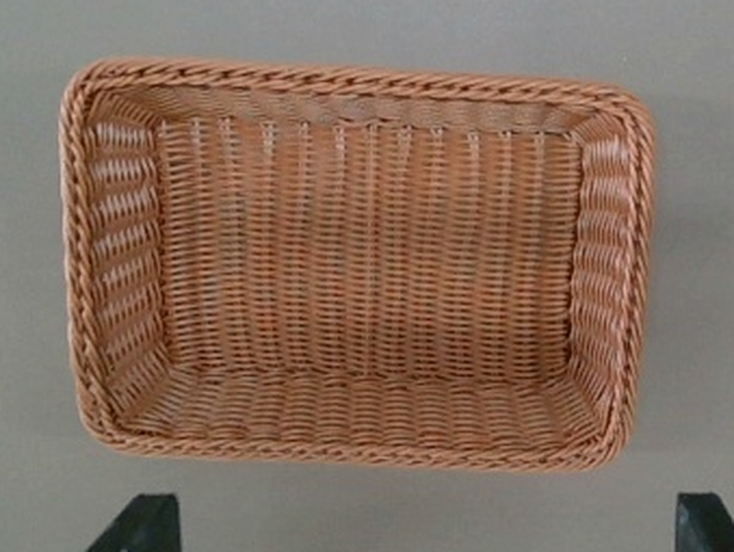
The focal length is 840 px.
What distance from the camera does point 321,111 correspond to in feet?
1.670

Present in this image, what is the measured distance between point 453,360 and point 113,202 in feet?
0.773

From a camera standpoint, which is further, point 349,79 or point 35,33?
point 35,33

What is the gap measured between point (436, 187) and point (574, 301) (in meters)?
0.117

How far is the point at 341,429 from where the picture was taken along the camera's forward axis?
0.541m

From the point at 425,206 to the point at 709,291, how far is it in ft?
0.644

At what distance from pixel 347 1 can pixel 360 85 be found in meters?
0.079

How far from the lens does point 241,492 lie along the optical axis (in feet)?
1.975

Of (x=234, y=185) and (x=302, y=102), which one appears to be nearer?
(x=302, y=102)

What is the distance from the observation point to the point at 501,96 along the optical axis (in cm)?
46.1

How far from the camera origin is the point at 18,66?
54.4 cm

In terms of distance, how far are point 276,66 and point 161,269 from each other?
6.69 inches

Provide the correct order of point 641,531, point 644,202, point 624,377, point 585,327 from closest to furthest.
point 644,202 → point 624,377 → point 585,327 → point 641,531

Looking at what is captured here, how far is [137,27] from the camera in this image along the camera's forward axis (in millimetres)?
530

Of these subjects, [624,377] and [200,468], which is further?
[200,468]

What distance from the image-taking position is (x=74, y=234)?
0.510 metres

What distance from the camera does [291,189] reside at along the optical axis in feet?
1.789

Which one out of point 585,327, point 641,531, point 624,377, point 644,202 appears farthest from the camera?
point 641,531

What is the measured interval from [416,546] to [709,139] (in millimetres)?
340

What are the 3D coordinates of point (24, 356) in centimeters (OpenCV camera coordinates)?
(-22.3, 5.1, 59.4)

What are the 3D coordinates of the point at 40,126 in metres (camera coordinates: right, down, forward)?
(-0.204, -0.096, 0.553)

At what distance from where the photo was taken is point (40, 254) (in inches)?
22.64

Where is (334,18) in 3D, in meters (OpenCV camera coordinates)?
(-0.020, -0.160, 0.516)
